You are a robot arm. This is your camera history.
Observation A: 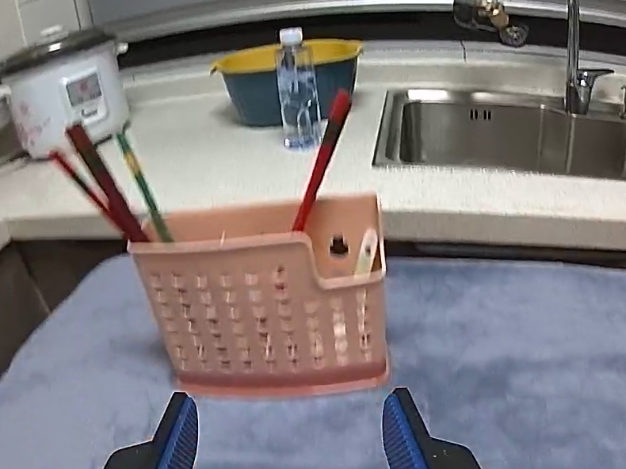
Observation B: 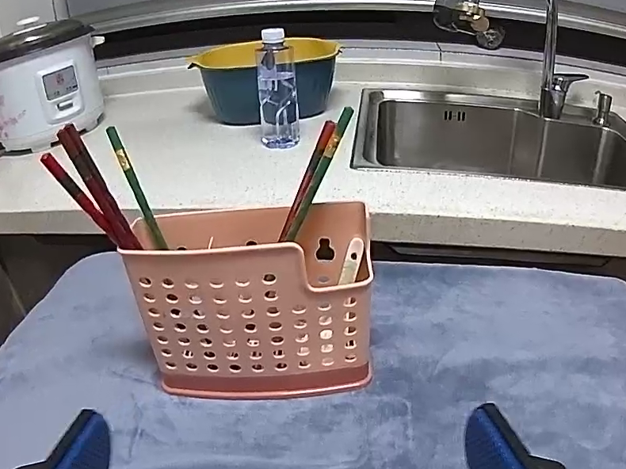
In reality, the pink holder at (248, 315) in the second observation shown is 178 mm wide.
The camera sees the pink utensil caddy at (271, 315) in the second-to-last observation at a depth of 358 mm.
